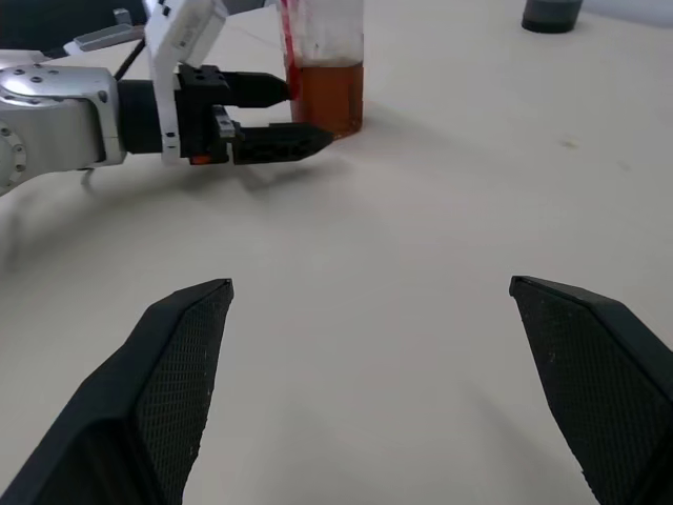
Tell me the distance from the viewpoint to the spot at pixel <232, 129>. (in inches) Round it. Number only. 11
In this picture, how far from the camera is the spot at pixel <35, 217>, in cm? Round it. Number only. 30
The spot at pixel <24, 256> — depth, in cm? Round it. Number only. 27
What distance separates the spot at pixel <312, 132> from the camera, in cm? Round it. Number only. 30
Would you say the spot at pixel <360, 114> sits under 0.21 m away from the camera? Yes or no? No
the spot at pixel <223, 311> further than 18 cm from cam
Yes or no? No
